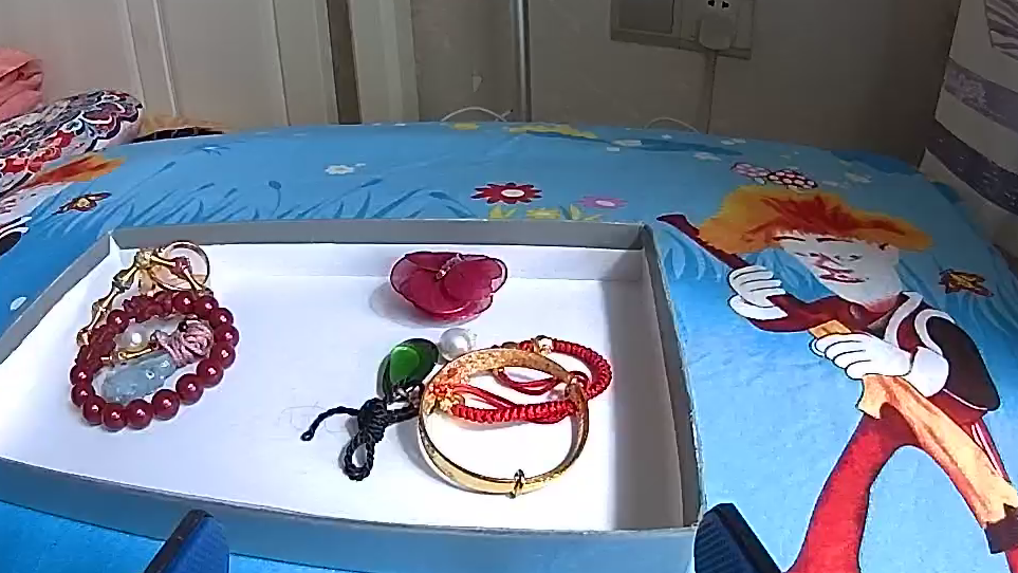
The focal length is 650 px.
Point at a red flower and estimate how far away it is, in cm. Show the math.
Pixel: (502, 193)
Edges: (474, 193), (540, 193)
Span in pixels = 540 - 474 = 66 px
Real span ≈ 4.1 cm
Distance from the camera = focal length × real span / span in pixels = 650 × 4.1 / 66 = 40.4 cm
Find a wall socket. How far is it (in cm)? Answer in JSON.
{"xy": [649, 7], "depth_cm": 67.7}
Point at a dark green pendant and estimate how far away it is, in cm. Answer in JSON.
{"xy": [403, 370], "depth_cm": 24.8}
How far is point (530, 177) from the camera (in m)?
0.412
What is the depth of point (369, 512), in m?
0.204
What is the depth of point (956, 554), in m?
0.167
